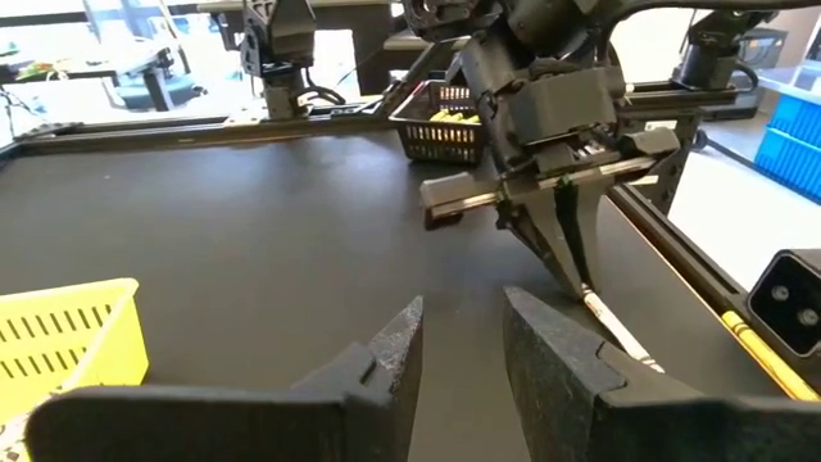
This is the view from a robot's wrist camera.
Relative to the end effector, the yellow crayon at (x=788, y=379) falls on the right.
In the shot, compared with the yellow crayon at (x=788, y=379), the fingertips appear higher.
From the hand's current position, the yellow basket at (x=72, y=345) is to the left.
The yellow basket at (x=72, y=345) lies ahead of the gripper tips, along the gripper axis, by 101 mm.
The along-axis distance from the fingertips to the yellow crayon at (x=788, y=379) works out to 79 mm.
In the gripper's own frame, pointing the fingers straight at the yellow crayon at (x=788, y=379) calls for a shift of 184 mm to the right and 88 mm down.
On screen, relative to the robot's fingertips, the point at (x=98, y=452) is lower.
